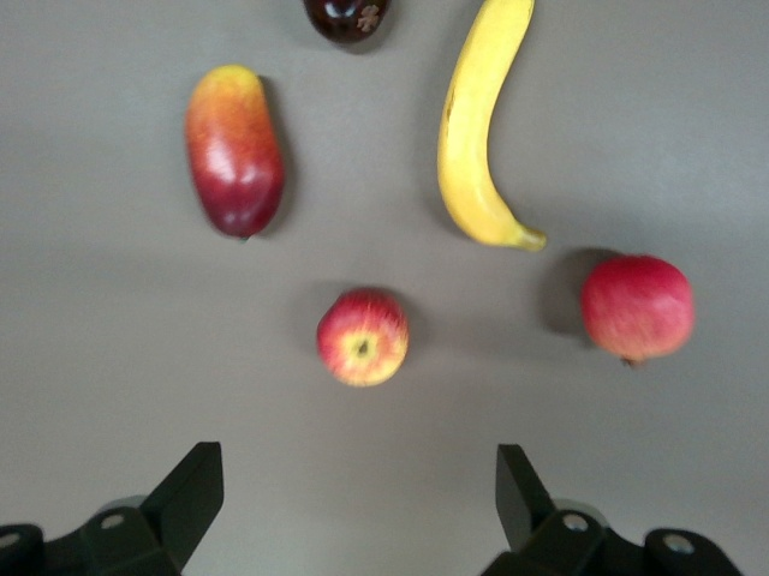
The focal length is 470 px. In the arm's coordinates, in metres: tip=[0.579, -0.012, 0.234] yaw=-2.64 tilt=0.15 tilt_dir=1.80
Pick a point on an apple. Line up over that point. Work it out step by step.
Apple: pixel (362, 337)
Going straight down, the gripper lands at: (384, 319)
Error right in the picture ≈ -0.017 m
Error up in the picture ≈ -0.014 m
Picture right, in the arm's axes = (cos(yaw), sin(yaw)) = (cos(-2.64), sin(-2.64)) = (-0.877, -0.481)
Picture up, in the arm's axes = (-sin(yaw), cos(yaw)) = (0.481, -0.877)
Move = error right * picture right + error up * picture up = -0.017 * (-0.877, -0.481) + (-0.014) * (0.481, -0.877) = (0.008, 0.020) m
Goal = tip + move = (0.579, -0.012) + (0.008, 0.020) = (0.587, 0.008) m
Distance to move = sqrt(0.008^2 + 0.020^2) = 0.022 m
Already lined up (within 0.02 m)? 0.022 >= 0.02, so no
